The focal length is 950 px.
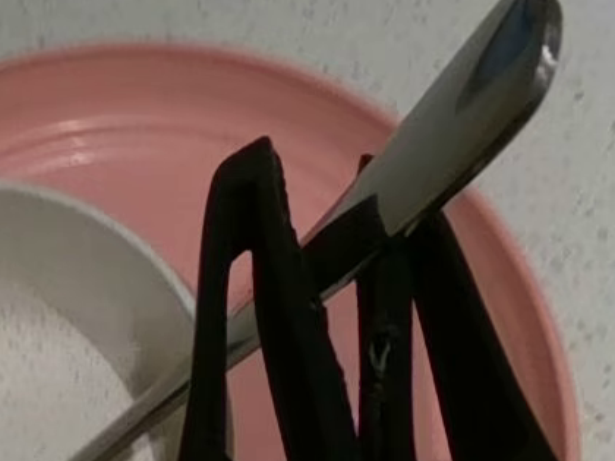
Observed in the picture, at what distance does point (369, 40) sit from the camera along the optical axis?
0.302m

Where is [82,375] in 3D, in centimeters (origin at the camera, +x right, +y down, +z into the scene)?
(-5.4, 3.5, 22.4)

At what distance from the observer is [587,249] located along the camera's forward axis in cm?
27.0

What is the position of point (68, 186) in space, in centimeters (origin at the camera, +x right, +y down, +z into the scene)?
(-6.5, -1.2, 25.4)

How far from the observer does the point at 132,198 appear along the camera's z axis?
9.90 inches

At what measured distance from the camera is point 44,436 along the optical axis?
0.716 ft

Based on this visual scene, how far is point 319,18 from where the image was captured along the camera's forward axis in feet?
1.002

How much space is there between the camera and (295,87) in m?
0.259

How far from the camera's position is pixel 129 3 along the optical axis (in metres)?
0.303

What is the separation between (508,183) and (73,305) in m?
0.130

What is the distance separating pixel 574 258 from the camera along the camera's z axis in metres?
0.268

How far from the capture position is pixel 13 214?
0.207 metres

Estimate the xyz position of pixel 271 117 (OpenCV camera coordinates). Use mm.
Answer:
(-10, -31, 259)
